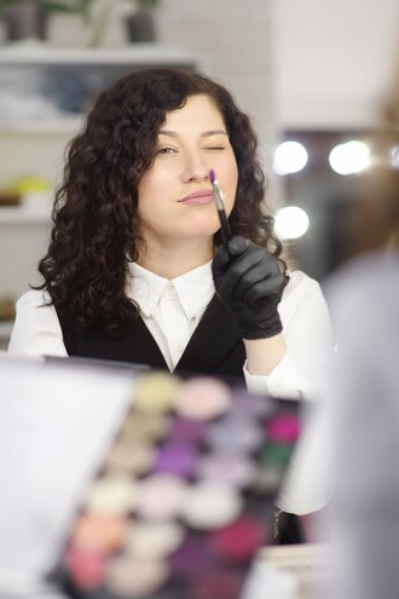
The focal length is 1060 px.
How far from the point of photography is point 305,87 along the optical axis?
169 inches

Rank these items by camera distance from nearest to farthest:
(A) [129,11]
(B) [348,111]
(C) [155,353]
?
(C) [155,353] < (A) [129,11] < (B) [348,111]

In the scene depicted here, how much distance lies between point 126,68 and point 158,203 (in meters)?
2.19

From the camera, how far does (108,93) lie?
154 centimetres

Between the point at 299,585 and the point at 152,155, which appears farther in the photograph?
the point at 152,155

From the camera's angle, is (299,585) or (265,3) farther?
(265,3)

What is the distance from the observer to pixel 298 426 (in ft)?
2.33

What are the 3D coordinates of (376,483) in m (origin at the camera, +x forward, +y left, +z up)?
(0.53, -0.09, -0.09)

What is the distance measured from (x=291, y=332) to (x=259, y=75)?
8.62 ft

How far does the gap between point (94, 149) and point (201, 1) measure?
251 centimetres

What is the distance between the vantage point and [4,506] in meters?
0.73

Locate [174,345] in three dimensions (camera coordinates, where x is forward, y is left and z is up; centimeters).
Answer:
(142, 3, -6)

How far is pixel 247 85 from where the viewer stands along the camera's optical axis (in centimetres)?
389

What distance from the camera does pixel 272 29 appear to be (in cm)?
391

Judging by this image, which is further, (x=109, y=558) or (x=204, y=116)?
(x=204, y=116)

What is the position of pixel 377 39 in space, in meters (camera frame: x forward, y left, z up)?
(4.28, -0.72, 1.04)

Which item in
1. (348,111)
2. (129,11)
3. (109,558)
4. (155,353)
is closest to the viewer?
(109,558)

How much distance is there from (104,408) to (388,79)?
0.31 m

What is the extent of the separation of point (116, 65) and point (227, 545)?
2.99 meters

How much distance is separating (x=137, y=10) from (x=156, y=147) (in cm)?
228

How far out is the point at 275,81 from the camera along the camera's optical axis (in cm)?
391

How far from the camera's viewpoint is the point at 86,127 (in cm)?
158

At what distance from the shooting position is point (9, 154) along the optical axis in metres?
3.53
